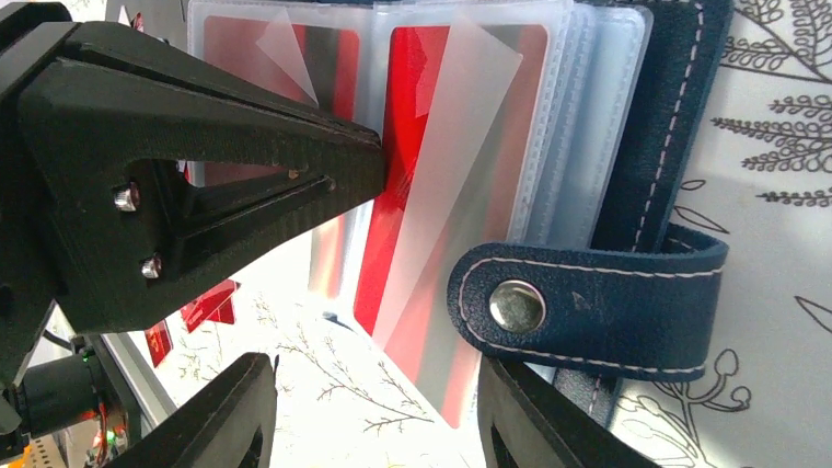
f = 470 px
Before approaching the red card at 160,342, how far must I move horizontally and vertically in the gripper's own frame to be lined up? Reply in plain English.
To center the red card at 160,342 on the tool axis, the gripper moves 0.156 m to the left and 0.153 m down.
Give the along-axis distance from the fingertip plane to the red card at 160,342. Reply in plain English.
The fingertips would draw level with the red card at 160,342 after a forward move of 0.180 m.
